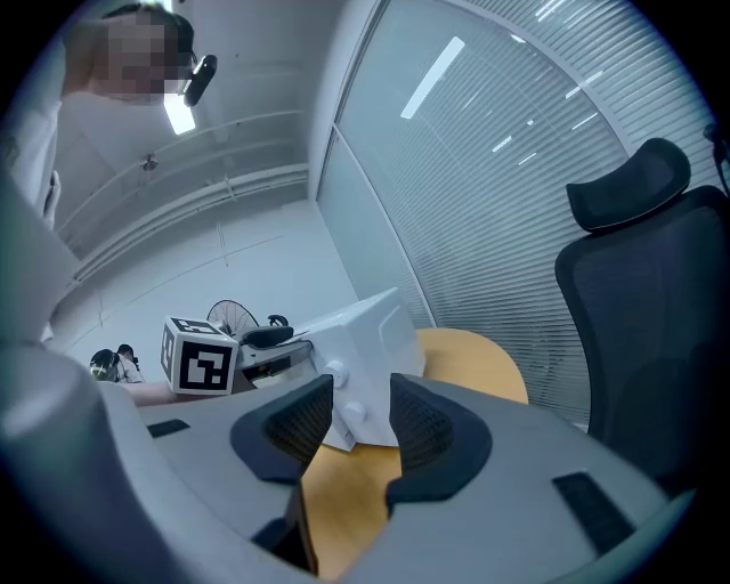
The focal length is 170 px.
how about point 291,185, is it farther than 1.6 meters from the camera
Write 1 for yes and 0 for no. 1
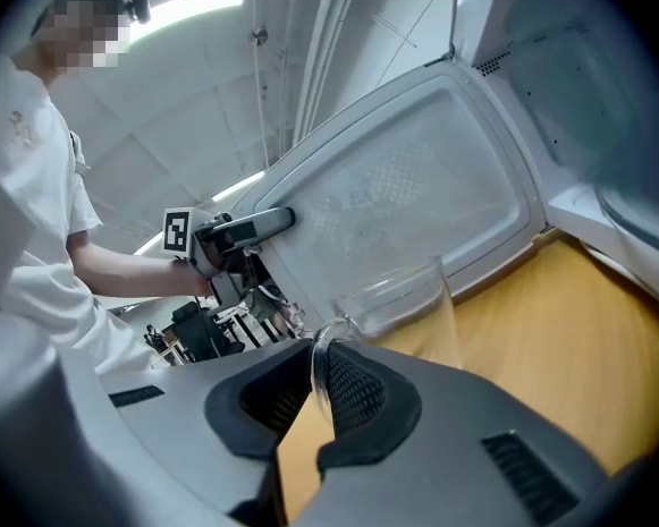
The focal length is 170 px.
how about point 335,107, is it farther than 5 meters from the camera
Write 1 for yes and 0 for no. 0
